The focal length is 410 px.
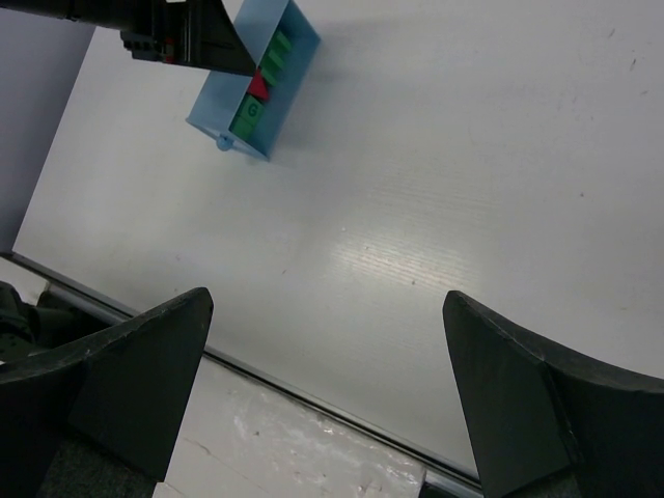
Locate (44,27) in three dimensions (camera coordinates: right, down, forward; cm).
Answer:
(-52.1, -38.3, 70.7)

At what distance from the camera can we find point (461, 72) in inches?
16.03

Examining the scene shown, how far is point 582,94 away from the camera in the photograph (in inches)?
13.93

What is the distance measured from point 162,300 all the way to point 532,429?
51.7 centimetres

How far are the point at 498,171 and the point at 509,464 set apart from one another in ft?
1.061

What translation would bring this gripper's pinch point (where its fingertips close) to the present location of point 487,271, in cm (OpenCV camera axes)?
(13.5, 0.3, 21.0)

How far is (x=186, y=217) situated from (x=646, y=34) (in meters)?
0.520

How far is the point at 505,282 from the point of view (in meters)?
0.350

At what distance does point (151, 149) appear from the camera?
589 millimetres

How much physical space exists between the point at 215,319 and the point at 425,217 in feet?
0.886

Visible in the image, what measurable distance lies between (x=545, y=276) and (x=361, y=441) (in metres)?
0.219

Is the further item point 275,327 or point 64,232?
point 64,232

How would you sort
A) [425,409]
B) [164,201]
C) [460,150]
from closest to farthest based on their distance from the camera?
[425,409] → [460,150] → [164,201]

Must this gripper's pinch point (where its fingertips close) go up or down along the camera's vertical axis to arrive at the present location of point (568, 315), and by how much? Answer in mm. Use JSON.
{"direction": "down", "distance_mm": 37}

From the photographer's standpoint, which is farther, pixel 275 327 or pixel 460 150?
pixel 275 327

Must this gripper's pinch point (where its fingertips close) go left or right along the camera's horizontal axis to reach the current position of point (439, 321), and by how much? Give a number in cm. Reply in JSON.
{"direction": "right", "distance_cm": 9.5}

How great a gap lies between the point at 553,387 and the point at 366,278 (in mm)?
336

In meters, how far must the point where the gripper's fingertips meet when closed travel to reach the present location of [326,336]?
0.274

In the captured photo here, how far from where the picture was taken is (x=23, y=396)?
0.064 m

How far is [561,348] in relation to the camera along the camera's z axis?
0.300 feet

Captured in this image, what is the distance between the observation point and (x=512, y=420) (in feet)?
0.291

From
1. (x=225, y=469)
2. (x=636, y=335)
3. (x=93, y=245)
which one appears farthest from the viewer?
(x=93, y=245)

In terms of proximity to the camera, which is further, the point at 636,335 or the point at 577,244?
the point at 577,244

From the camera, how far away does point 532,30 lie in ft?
1.261

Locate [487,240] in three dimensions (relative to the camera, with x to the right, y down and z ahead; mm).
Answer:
(131, -5, 364)

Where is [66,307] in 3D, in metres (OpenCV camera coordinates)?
(-0.400, 0.090, 0.587)

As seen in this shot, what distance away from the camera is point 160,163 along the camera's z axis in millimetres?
575
